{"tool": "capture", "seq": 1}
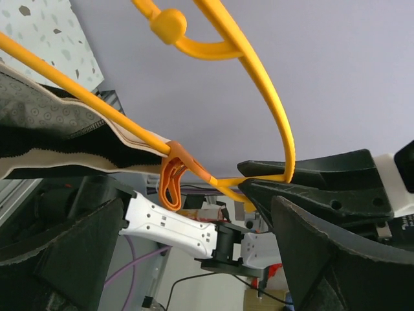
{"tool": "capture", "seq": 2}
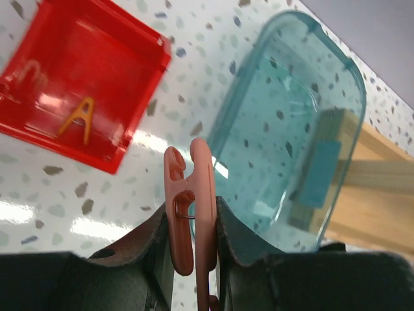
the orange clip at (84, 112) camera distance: 301 mm.
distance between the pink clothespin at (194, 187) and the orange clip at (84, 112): 245 mm.
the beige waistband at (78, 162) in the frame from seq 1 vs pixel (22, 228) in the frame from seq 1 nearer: The beige waistband at (78, 162) in the frame from seq 1.
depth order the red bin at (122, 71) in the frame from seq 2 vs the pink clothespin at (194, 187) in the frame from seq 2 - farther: The red bin.
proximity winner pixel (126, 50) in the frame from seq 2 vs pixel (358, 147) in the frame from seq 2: Pixel (126, 50) in the frame from seq 2.
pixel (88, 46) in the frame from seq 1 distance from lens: 517 mm.
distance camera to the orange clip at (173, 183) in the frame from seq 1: 170 mm.
